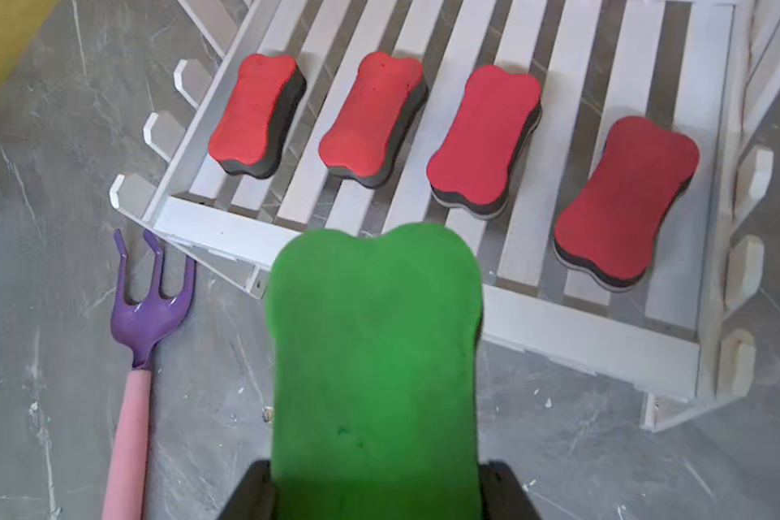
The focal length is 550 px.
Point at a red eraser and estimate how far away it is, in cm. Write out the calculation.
Location: (605, 231)
Opposite edges: (588, 271), (660, 128)
Apparent size = sqrt((660 - 588)^2 + (271 - 128)^2) = 160 px
True size: about 7.3 cm
Distance = focal length * true size / apparent size = 550 * 7.3 / 160 = 25.1 cm
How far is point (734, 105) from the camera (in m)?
0.253
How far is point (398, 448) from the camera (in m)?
0.087
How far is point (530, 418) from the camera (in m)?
0.353
